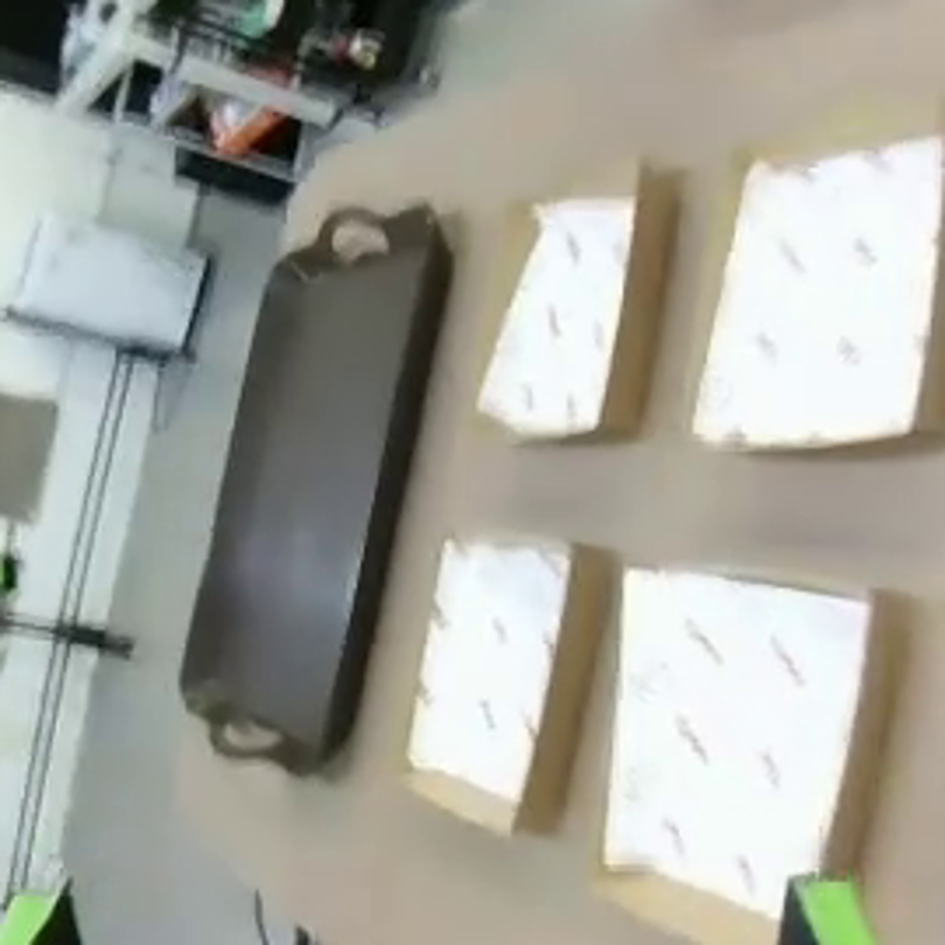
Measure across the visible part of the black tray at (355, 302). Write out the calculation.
Real span ≈ 40.8 cm
Opposite edges: (254, 756), (373, 216)
Span in pixels = √((373 - 254)² + (756 - 216)²) = 553 px
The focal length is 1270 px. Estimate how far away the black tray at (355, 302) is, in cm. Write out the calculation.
Depth = focal length · real span / span in pixels = 1270 · 40.8 / 553 = 93.7 cm
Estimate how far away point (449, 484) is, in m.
0.76
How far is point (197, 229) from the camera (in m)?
4.28
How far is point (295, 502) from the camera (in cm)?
95.0
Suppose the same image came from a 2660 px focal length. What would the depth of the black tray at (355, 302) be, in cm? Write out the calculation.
Depth = focal length · real span / span in pixels = 2660 · 40.8 / 553 = 196.3 cm
